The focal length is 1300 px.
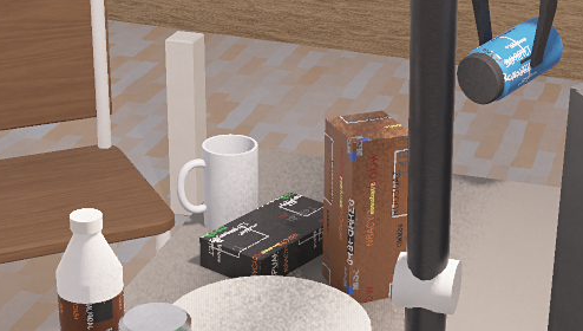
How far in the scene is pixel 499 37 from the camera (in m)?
1.637

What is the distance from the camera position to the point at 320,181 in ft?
5.854

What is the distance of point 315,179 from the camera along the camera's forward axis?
1.792 m

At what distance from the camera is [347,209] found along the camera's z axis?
1.430 metres

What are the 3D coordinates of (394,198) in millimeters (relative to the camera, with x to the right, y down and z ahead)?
(114, 36, 1436)

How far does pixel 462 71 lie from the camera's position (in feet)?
5.311

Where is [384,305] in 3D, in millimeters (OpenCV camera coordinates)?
(105, 158, 1469)

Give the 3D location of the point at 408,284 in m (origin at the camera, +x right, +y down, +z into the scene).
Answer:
(0.115, 0.116, 1.269)

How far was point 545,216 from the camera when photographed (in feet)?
5.524

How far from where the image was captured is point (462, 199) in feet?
5.687

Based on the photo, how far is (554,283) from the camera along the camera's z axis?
4.488ft

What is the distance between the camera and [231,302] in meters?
1.455
